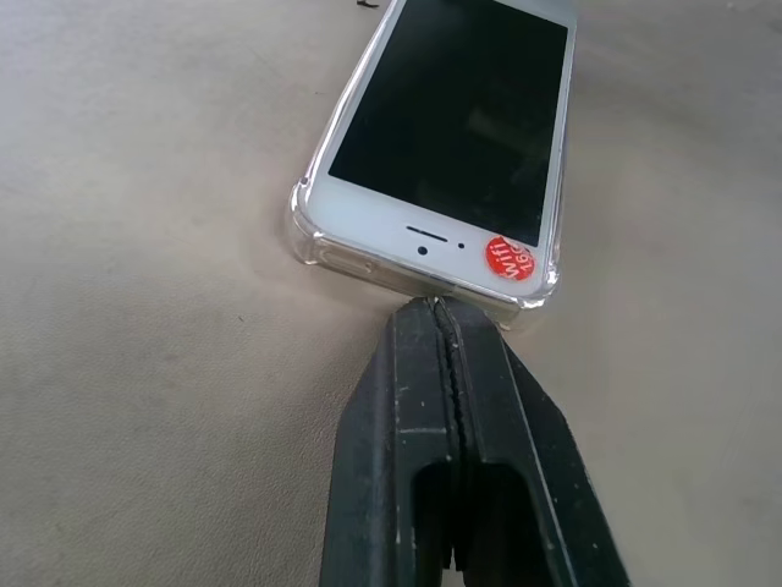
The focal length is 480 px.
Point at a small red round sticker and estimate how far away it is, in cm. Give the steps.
Location: (510, 258)
Edges: (485, 247), (532, 273)
Apparent size = √((532 − 485)² + (273 − 247)²) = 54 px
Physical size ≈ 1.2 cm
Distance = focal length × physical size / apparent size = 480 × 1.2 / 54 = 10.7 cm
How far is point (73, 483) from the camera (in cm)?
7.9
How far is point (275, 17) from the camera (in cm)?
13.9
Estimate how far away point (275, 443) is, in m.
0.087
